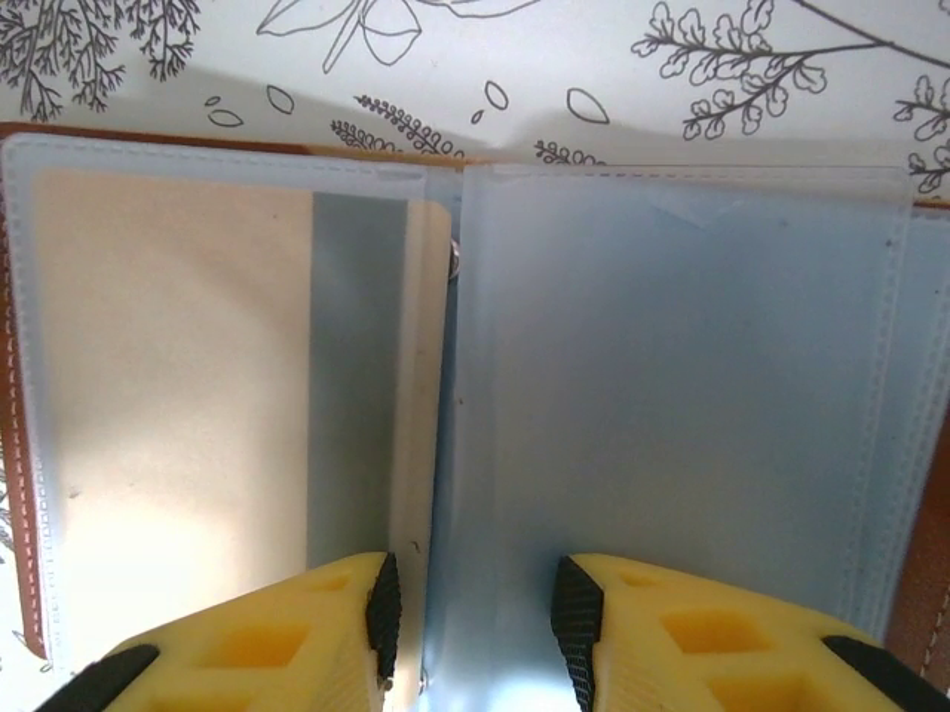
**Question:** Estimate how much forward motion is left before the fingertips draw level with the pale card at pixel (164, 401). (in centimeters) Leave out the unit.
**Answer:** 1.4

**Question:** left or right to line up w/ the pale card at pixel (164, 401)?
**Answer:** left

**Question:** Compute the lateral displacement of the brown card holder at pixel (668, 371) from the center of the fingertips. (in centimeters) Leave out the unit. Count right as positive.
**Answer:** 2.6

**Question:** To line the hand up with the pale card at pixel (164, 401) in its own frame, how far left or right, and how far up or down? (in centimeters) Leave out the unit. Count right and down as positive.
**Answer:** [-5.3, -2.5]

